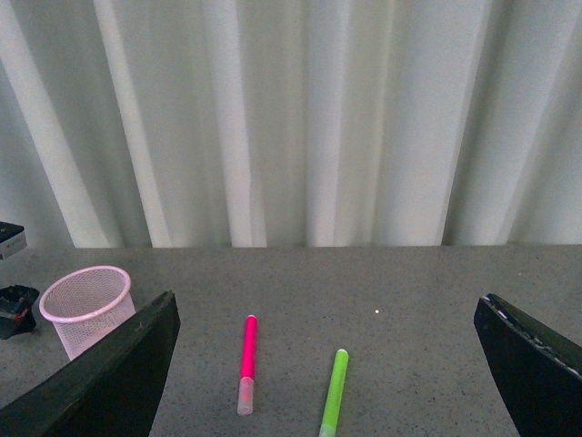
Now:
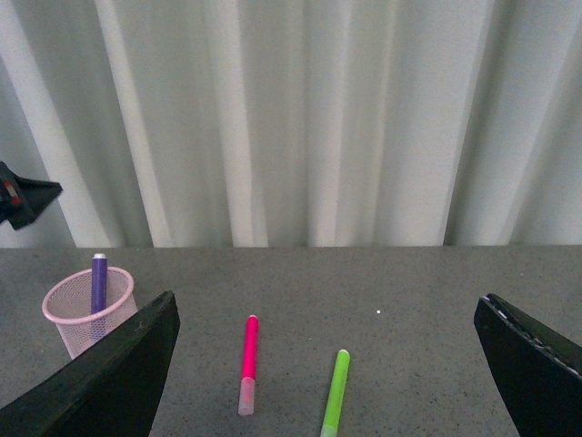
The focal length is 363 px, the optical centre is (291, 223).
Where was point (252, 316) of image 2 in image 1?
[251, 316]
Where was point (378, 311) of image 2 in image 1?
[377, 311]
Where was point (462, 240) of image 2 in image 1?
[460, 240]
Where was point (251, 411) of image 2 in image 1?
[250, 411]
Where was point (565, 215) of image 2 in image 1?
[563, 214]
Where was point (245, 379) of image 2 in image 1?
[244, 378]
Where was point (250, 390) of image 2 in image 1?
[249, 389]
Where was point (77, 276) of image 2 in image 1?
[75, 275]
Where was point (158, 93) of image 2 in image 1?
[157, 93]
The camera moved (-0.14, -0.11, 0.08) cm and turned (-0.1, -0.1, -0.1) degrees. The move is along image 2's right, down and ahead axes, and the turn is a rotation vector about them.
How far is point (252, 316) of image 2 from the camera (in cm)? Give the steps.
Same point in image 1: (251, 316)
Lens distortion: small
Without the rotation = (251, 316) rotated by (0.1, 0.1, 0.1) degrees = (251, 315)
Shift in x = 251 - 252 = -1 px, too small to triangulate
Depth by eye ~ 47.8 cm
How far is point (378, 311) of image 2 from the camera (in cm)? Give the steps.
Same point in image 1: (377, 311)
Lens distortion: small
Without the rotation = (377, 311) rotated by (0.1, 0.1, 0.1) degrees = (377, 311)
Shift in x = 377 - 378 = -1 px, too small to triangulate
Depth by eye ~ 49.8 cm
